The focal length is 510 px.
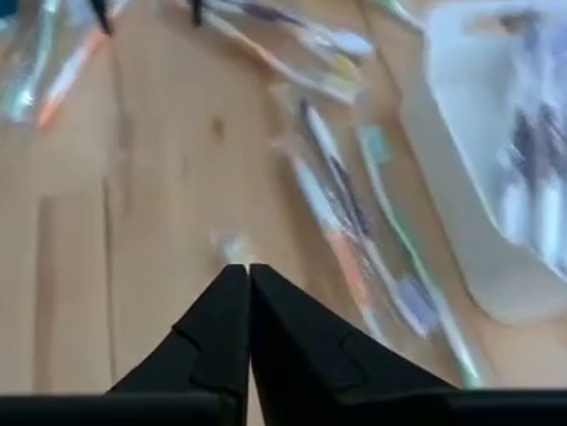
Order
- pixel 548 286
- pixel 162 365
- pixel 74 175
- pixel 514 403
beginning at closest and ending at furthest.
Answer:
pixel 514 403 → pixel 162 365 → pixel 548 286 → pixel 74 175

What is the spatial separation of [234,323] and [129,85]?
33.5 centimetres

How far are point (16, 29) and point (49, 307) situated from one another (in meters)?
0.24

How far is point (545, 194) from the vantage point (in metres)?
0.31

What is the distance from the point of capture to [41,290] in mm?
293

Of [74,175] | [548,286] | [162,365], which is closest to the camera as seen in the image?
[162,365]

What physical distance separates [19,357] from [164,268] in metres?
0.10

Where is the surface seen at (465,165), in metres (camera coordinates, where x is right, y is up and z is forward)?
(0.102, 0.027, 0.310)

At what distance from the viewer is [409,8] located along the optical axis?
451 millimetres

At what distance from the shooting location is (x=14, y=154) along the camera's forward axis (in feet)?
1.09

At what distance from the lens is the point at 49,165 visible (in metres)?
0.33

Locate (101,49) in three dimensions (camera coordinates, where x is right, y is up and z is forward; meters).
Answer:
(-0.144, 0.130, 0.387)

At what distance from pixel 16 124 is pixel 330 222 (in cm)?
23.1

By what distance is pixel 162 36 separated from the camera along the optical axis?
0.40 metres

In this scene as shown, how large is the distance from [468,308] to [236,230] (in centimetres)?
14.8

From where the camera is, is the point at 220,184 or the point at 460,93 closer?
the point at 220,184

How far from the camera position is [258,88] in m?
0.39

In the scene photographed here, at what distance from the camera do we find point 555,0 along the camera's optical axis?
35.6cm

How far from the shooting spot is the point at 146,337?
290 mm

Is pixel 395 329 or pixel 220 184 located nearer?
pixel 395 329

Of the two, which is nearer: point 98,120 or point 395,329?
point 395,329

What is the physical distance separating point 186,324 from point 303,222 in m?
0.27

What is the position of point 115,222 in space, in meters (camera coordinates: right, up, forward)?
(-0.109, -0.006, 0.320)
